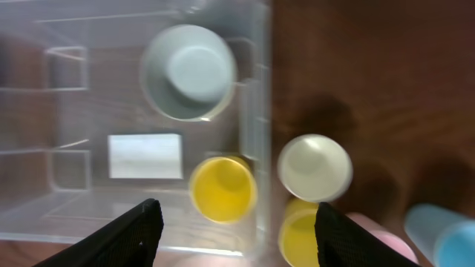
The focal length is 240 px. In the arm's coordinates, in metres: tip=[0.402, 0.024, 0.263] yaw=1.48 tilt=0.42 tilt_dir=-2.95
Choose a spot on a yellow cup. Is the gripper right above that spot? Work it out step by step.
Yellow cup: pixel (223, 188)
Going straight down, the gripper lands at: (254, 163)
Error right in the image ≈ -0.052 m
Error up in the image ≈ -0.054 m
Image right, in the arm's axes = (cos(yaw), sin(yaw)) = (cos(1.48), sin(1.48)) = (0.091, 0.996)
Image up, in the arm's axes = (-sin(yaw), cos(yaw)) = (-0.996, 0.091)
Move = error right × image right + error up × image up = -0.052 × (0.091, 0.996) + (-0.054) × (-0.996, 0.091) = (0.049, -0.057) m
Target = tip + move = (0.402, 0.024) + (0.049, -0.057) = (0.451, -0.033) m
Length of the move = √(0.049² + (-0.057)²) = 0.075 m
Lined up (within 0.02 m)? 0.075 ≥ 0.02, so no
